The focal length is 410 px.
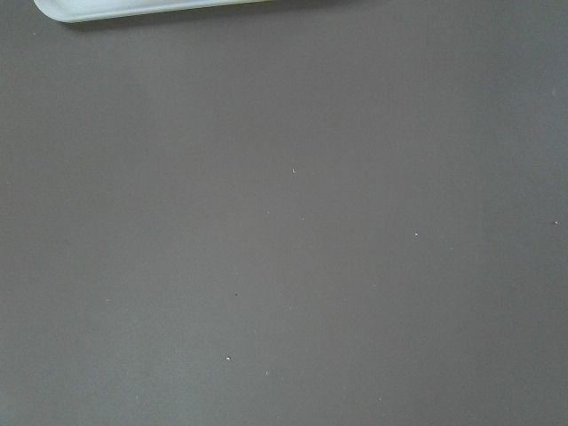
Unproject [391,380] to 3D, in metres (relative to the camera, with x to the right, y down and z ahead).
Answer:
(0.094, 0.145, 0.363)

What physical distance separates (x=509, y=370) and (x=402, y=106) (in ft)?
0.79

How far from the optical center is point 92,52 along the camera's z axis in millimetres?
364

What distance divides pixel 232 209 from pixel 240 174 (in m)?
0.03

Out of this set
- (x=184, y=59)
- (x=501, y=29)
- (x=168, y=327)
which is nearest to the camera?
(x=501, y=29)

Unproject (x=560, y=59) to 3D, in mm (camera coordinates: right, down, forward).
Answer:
(212, -120, 315)

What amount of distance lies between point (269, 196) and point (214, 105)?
0.09m

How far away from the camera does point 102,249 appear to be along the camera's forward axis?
0.39 metres

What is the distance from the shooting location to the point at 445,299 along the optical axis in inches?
13.71

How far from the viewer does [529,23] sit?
1.032ft

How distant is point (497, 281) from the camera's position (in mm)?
341

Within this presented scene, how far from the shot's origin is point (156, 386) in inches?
15.55

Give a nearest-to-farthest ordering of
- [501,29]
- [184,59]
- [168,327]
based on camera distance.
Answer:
[501,29] < [184,59] < [168,327]

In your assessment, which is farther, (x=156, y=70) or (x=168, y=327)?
(x=168, y=327)

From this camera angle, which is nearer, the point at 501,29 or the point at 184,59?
the point at 501,29

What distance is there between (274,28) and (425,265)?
0.23 m

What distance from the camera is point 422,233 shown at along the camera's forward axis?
34.4 cm

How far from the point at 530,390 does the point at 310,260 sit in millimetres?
216

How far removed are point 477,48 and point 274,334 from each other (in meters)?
0.29

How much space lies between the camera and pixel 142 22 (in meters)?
0.35

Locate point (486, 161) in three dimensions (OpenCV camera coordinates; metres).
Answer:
(0.162, -0.043, 0.331)

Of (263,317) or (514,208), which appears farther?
(263,317)

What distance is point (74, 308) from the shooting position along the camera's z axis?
15.60 inches
